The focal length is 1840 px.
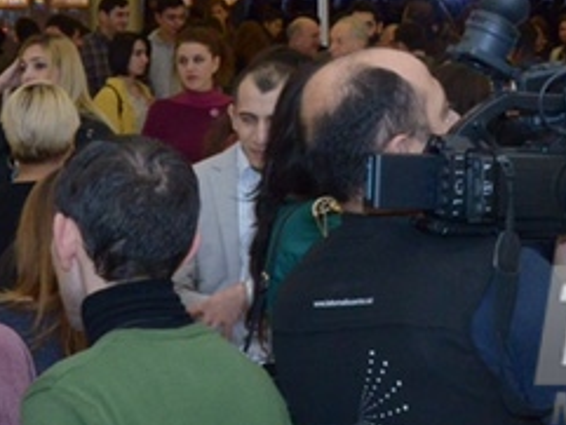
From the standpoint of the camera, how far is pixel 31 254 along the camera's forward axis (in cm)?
352

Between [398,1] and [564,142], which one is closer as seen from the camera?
[564,142]

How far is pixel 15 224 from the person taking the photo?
181 inches

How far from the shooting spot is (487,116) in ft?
8.22

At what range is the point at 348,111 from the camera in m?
2.66

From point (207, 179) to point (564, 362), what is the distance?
2.17 metres

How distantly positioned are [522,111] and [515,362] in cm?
35

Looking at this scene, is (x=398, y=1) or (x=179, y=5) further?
(x=398, y=1)

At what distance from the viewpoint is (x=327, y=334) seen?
2624 millimetres

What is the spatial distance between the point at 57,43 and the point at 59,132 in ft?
7.91

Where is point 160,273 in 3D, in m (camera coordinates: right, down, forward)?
(-0.17, 0.08, 2.60)

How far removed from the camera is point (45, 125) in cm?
466

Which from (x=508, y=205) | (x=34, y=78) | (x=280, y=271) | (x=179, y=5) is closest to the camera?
(x=508, y=205)

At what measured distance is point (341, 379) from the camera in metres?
2.61

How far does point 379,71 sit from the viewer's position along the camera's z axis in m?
2.69

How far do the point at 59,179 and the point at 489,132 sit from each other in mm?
639

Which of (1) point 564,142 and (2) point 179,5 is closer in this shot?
(1) point 564,142

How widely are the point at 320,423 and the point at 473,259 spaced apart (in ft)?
1.14

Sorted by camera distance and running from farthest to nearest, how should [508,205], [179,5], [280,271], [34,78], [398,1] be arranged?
[398,1] → [179,5] → [34,78] → [280,271] → [508,205]

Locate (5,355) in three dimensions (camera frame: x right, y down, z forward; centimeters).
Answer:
(-38, 20, 261)

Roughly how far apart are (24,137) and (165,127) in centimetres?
223

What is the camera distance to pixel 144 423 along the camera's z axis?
241cm

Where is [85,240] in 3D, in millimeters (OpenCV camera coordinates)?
(-272, 38, 2600)
